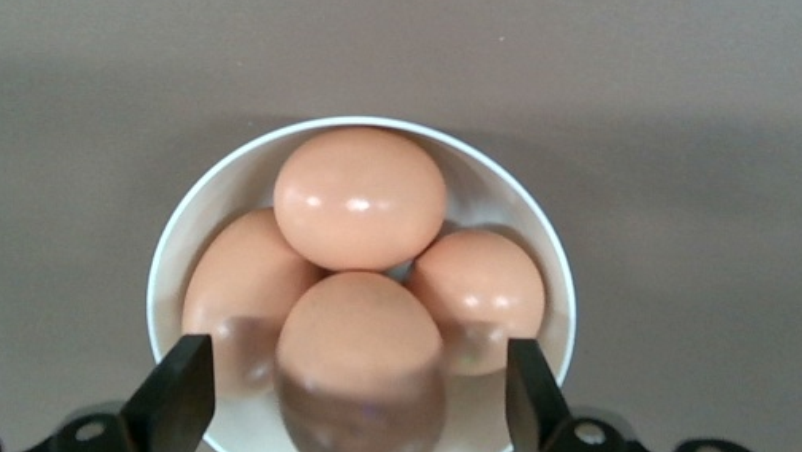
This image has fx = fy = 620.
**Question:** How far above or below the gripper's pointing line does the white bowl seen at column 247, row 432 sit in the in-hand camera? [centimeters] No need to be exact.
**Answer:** down by 3 cm

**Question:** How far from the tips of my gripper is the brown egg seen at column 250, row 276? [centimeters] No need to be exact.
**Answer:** approx. 4 cm

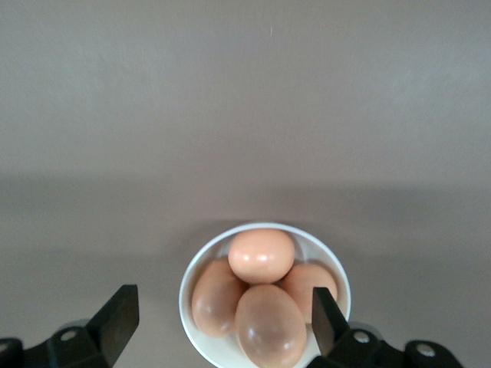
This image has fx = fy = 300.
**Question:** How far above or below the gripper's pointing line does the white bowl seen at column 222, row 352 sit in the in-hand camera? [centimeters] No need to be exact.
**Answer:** down by 7 cm

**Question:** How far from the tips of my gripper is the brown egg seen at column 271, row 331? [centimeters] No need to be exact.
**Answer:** approx. 4 cm

